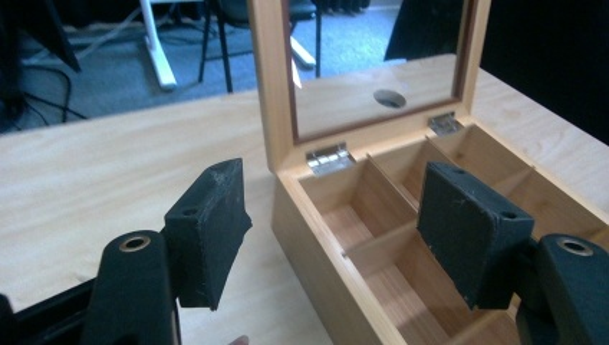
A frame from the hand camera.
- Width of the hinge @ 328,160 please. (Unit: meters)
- 0.020 meters
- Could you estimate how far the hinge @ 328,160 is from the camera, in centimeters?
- 25.2 centimeters
